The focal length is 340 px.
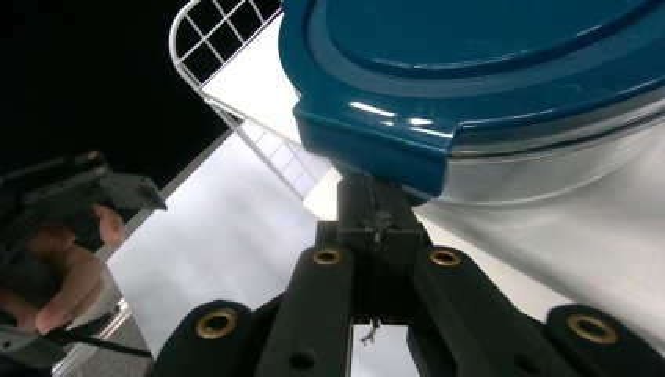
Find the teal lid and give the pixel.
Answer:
(486,71)

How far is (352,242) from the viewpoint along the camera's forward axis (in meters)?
0.079

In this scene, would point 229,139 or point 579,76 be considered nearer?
point 579,76

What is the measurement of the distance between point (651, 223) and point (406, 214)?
299mm

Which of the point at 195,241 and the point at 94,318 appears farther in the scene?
the point at 94,318

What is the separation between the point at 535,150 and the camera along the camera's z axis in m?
0.084

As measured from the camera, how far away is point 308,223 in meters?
0.413

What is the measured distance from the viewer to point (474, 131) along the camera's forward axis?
0.080 metres

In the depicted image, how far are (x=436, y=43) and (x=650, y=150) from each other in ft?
1.098

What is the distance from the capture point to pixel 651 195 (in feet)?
0.923

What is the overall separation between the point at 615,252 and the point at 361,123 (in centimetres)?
28.4

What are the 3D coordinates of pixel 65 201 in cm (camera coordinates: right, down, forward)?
(-16.6, 0.9, 21.1)

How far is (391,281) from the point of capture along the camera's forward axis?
0.081m

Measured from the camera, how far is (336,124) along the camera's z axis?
3.83 inches

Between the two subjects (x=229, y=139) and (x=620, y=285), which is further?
(x=229, y=139)

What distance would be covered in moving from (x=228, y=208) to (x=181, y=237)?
3.20 inches

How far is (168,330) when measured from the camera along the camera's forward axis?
0.408 metres

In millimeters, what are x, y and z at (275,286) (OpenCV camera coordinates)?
(-64, 111, 385)
